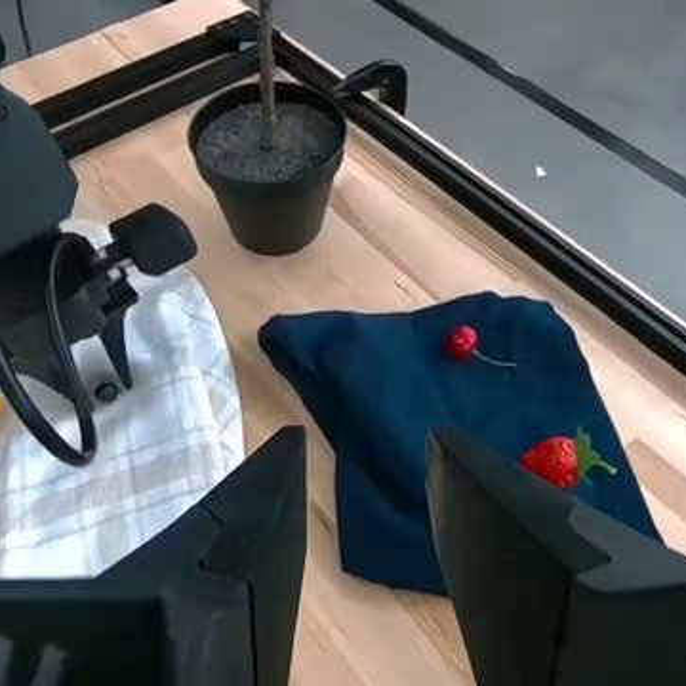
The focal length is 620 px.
- The red berry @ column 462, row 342 won't move. To reach it, does the strawberry @ column 563, row 456 go up or down in the image?
- up
- In comparison with the strawberry @ column 563, row 456, is the dark navy cloth @ column 382, row 383 positioned left or right in the photo?
- left
- Considering only the image, should the red berry be slid left or right to align with the gripper?
- left
